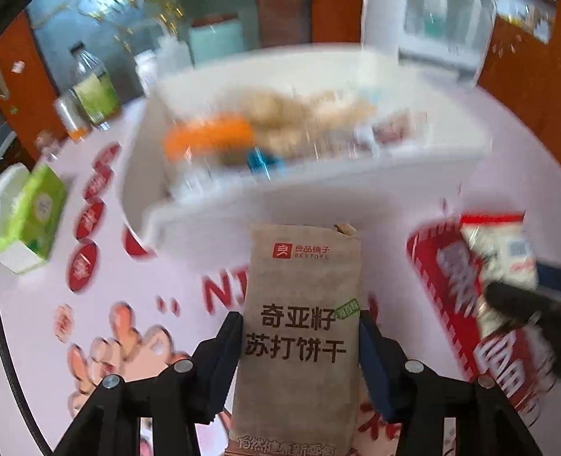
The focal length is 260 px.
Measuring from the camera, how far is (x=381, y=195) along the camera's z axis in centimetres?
20.6

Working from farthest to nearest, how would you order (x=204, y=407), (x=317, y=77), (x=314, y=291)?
(x=317, y=77), (x=314, y=291), (x=204, y=407)

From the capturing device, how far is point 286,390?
0.287 feet

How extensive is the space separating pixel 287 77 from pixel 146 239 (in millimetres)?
295

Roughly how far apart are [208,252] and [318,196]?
0.313ft

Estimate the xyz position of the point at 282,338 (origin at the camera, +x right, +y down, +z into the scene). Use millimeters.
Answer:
(0, 46, 100)

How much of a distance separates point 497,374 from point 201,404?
22.9 cm

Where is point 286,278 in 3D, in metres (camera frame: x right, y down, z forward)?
(0.003, 0.023, 0.115)

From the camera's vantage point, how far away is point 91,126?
0.410 metres

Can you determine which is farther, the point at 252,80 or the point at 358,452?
the point at 252,80

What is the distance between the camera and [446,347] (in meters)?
0.153

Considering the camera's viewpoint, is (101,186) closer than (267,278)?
No

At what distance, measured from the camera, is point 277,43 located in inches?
19.51

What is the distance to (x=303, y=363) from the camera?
0.306 feet

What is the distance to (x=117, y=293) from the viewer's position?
20.1cm

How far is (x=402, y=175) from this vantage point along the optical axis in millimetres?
189

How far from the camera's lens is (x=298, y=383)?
89mm

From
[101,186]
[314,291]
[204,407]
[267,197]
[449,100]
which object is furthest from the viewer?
[101,186]

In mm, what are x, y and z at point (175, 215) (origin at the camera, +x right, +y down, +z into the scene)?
(-68, -9, 156)

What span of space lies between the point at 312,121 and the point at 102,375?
0.324m

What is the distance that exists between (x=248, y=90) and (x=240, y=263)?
0.836 ft

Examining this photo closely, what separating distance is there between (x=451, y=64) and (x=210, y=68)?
0.474m

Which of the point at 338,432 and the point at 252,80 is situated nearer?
the point at 338,432
